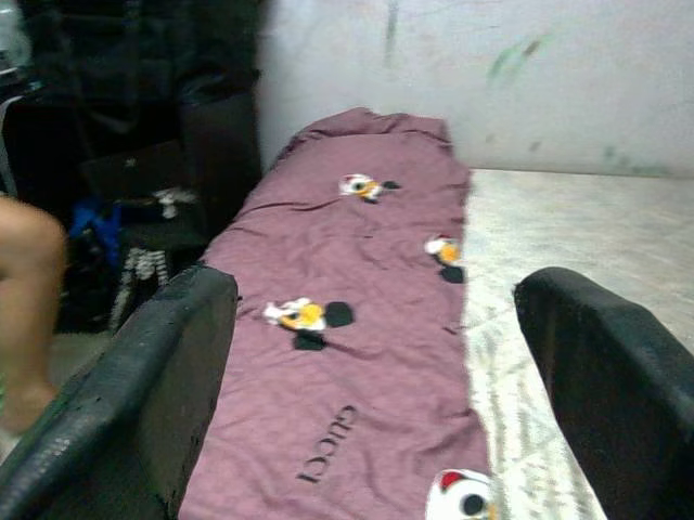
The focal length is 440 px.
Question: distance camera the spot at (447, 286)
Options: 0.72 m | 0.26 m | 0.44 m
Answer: 0.72 m

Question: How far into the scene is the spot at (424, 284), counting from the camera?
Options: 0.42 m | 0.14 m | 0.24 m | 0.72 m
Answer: 0.72 m

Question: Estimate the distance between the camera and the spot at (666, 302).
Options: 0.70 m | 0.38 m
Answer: 0.70 m

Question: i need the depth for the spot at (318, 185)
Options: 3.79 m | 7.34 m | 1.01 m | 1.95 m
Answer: 1.01 m

